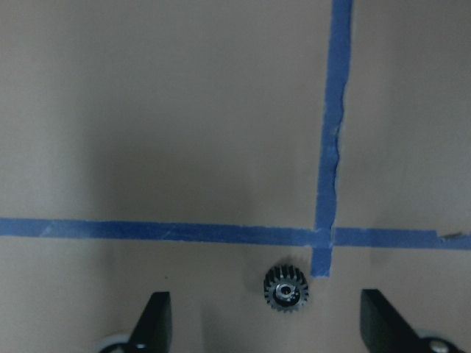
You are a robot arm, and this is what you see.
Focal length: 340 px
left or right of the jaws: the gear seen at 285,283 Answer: right
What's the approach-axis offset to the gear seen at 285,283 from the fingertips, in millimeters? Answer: 10
